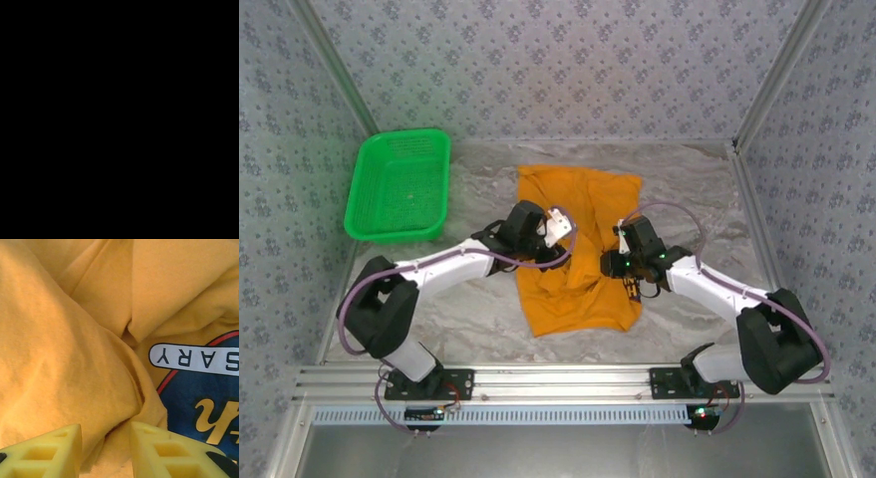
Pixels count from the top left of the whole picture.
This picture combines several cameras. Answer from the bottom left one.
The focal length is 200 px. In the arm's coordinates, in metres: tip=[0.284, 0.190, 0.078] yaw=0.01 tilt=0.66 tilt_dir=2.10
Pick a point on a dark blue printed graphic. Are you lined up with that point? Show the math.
Dark blue printed graphic: at (215, 394)
Where the gripper would land if lowered vertically: (116, 425)
Offset right in the image ≈ 0.055 m
Offset up in the image ≈ 0.014 m
Image right, in the arm's axes = (cos(yaw), sin(yaw)) = (cos(0.01), sin(0.01)) = (1.000, 0.010)
Image up, in the arm's axes = (-sin(yaw), cos(yaw)) = (-0.010, 1.000)
Move = offset right · image right + offset up · image up = 0.055 · (1.000, 0.010) + 0.014 · (-0.010, 1.000) = (0.055, 0.015) m
New position = tip + move = (0.284, 0.190) + (0.055, 0.015) = (0.339, 0.205) m
Distance to move = √(0.055² + 0.015²) = 0.057 m
Lined up (within 0.02 m)? 0.057 ≥ 0.02, so no
